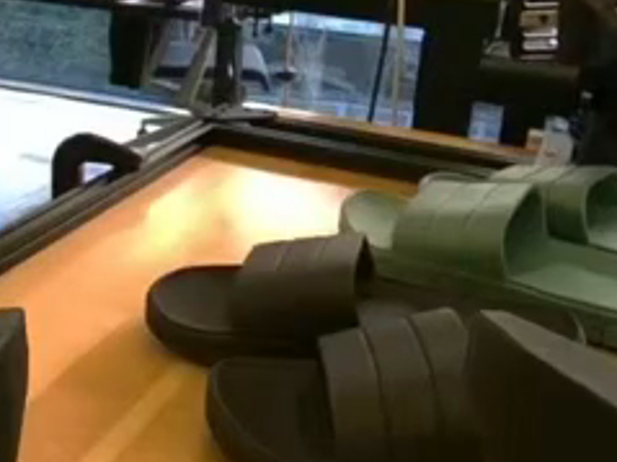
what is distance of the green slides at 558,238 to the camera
Estimated at 613 mm.

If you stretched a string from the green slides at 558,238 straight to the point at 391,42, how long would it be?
~632 mm

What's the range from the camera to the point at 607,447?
Around 84 mm.

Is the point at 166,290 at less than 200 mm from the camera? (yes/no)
No

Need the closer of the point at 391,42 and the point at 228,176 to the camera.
The point at 228,176.

